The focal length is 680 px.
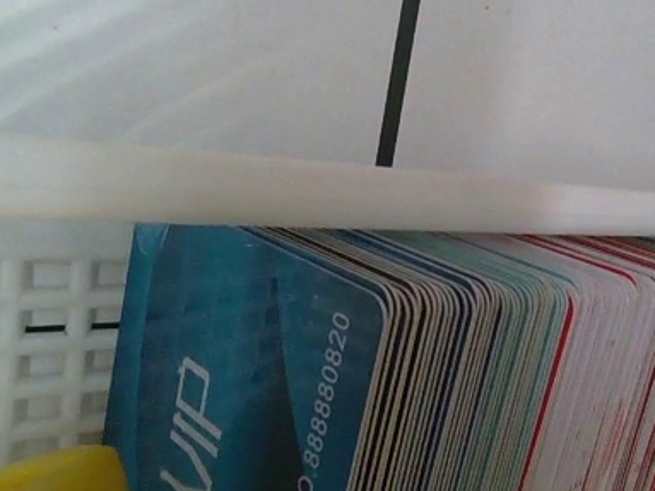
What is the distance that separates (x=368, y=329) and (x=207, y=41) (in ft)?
0.201

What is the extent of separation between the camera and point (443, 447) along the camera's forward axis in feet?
0.276

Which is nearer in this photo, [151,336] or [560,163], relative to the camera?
[151,336]

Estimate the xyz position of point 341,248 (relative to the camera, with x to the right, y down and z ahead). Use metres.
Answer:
(0.002, 0.000, 0.087)

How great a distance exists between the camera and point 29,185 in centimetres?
6.9

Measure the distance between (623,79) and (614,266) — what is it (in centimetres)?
7.9

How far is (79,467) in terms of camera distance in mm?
88

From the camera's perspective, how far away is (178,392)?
4.08 inches

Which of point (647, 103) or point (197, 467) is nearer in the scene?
point (197, 467)

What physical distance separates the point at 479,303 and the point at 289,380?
0.025 metres

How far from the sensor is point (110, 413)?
120 mm

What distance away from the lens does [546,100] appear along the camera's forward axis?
0.149 meters

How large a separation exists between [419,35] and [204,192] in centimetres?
7.2

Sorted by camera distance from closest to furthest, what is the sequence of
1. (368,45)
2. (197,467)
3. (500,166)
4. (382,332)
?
1. (382,332)
2. (197,467)
3. (368,45)
4. (500,166)

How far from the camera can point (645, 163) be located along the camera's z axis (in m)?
0.171

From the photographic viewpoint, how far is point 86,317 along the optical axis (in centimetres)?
11.5

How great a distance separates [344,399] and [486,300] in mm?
21

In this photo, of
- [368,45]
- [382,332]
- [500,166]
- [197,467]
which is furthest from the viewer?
[500,166]

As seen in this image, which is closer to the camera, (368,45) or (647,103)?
(368,45)

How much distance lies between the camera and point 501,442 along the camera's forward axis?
3.49 inches

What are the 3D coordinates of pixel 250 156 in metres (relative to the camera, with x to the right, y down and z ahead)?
(-0.013, -0.016, 0.121)

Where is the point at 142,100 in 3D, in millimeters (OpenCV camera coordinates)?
(-29, -23, 111)

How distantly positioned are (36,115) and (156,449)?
5.3 centimetres
